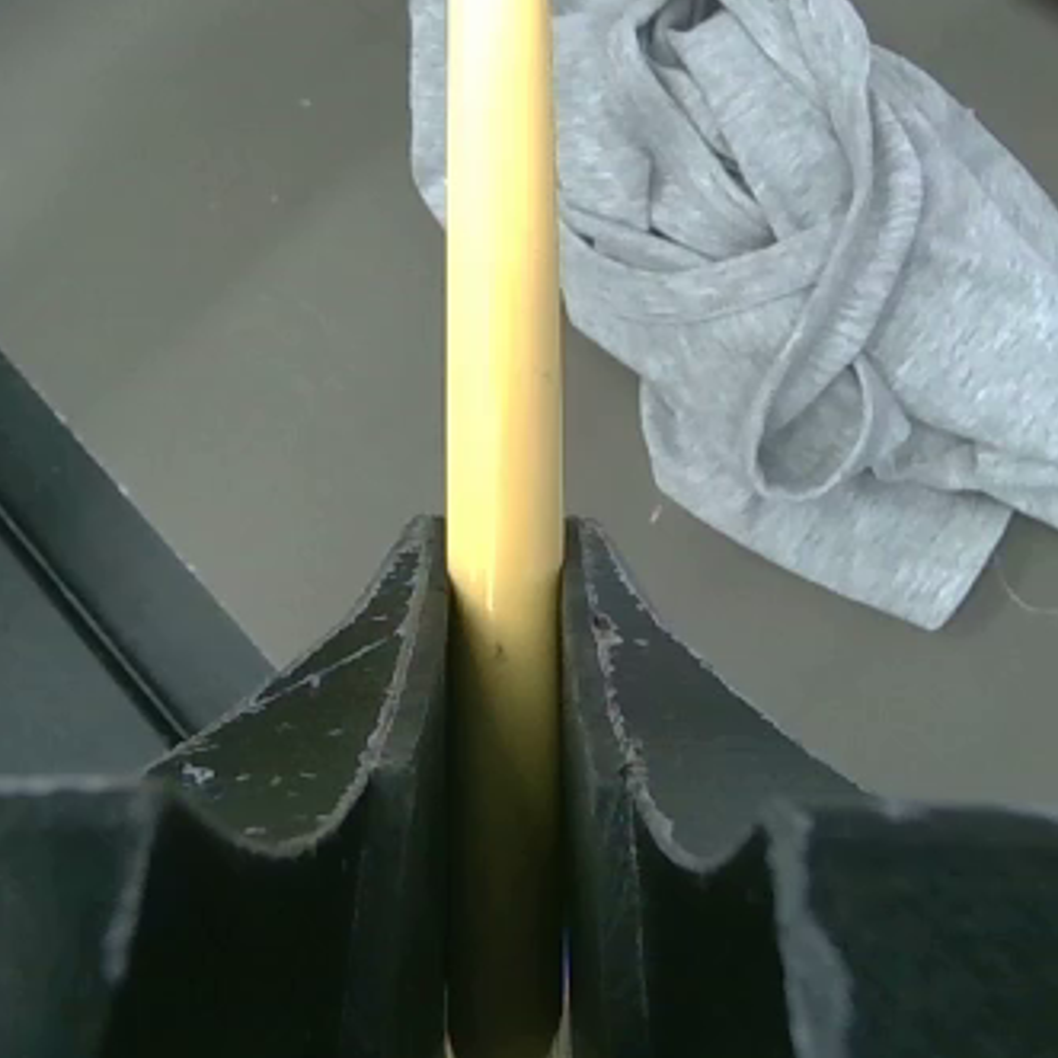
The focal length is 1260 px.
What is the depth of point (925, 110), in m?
0.397
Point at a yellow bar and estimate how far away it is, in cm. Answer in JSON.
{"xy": [500, 228], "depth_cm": 12.9}
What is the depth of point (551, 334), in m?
0.128
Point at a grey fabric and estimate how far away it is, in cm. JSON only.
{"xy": [883, 356], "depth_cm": 35.5}
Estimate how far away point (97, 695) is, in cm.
40.9
